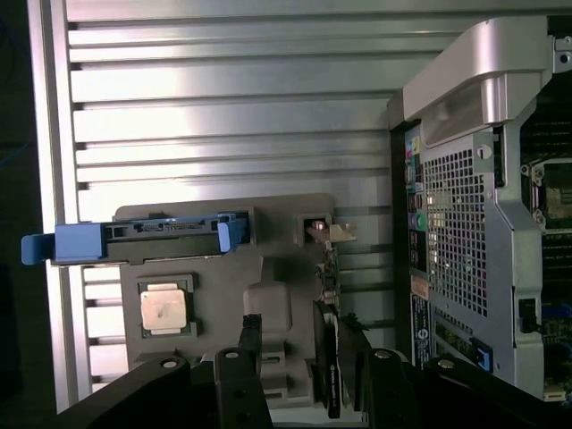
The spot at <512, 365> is 16.3 cm above the table.
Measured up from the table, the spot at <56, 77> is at 0.0 cm.
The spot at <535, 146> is 1.8 cm above the table.
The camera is 35.8 cm above the table.
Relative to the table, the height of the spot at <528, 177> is 1.8 cm.
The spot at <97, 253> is 16.0 cm above the table.
